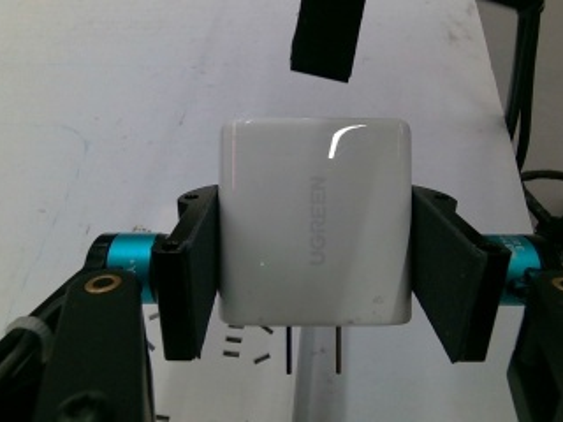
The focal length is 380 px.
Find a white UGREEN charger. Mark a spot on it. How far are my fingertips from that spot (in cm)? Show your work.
Where the fingertips would meet: at (312, 232), depth: about 11.2 cm
White UGREEN charger: at (315, 183), depth: about 8.1 cm
Forward = object depth - fingertip depth = 8.1 - 11.2 = -3.1 cm
Right of the fingertips: about -0.2 cm
Down from the fingertips: about -1.2 cm
Straight-line distance = sqrt(forward^2 + right^2 + down^2) = sqrt((-3.1)^2 + (-0.2)^2 + (-1.2)^2) = 3.3 cm
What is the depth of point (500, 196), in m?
0.239
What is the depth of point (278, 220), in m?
0.081
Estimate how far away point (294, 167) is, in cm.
8.1
